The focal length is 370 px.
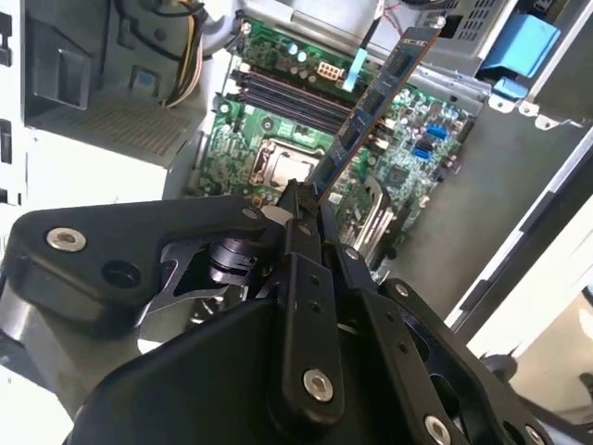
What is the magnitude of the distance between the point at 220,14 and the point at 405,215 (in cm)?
27.1

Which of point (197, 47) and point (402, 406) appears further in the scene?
point (197, 47)

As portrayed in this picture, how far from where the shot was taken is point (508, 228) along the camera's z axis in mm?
289

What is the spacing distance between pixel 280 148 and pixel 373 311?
0.297 m

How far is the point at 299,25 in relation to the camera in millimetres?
329

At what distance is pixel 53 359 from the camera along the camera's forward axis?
6.3cm

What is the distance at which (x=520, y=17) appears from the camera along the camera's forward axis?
0.655 feet

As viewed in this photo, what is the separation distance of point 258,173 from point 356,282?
11.29 inches

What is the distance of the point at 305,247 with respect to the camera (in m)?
0.110

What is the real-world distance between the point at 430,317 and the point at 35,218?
101mm

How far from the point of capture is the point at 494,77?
216 millimetres

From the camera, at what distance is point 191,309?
12.19 inches

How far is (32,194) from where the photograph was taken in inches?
9.10

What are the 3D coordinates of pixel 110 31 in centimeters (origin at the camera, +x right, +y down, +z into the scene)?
(-16.4, -16.9, 32.2)

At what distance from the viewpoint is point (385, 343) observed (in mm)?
79

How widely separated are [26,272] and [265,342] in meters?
0.046

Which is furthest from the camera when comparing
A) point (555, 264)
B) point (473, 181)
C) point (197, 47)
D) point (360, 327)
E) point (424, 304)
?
point (555, 264)

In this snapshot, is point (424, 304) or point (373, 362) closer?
point (373, 362)

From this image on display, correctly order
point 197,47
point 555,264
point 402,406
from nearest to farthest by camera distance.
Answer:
point 402,406, point 197,47, point 555,264

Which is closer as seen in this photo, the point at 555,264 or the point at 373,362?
the point at 373,362

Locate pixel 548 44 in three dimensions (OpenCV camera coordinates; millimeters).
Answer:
(140, -98, 201)

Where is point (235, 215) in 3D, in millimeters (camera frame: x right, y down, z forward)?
(-17, -2, 105)

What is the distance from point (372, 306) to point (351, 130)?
0.085 m
